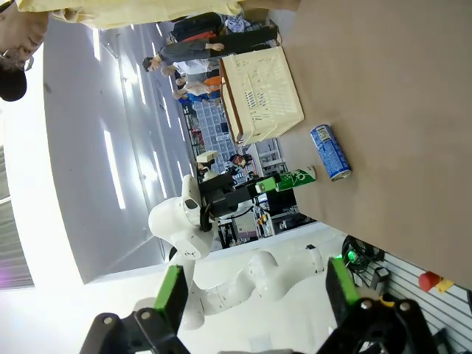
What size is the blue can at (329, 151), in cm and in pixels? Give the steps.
Actual size ≈ 12.9 cm
Edge pixels: (318, 126), (342, 178)
Size in pixels = sqrt((342 - 318)^2 + (178 - 126)^2) = 57 px
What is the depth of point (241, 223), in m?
4.18
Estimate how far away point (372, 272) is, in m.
0.74
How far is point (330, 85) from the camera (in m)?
0.53
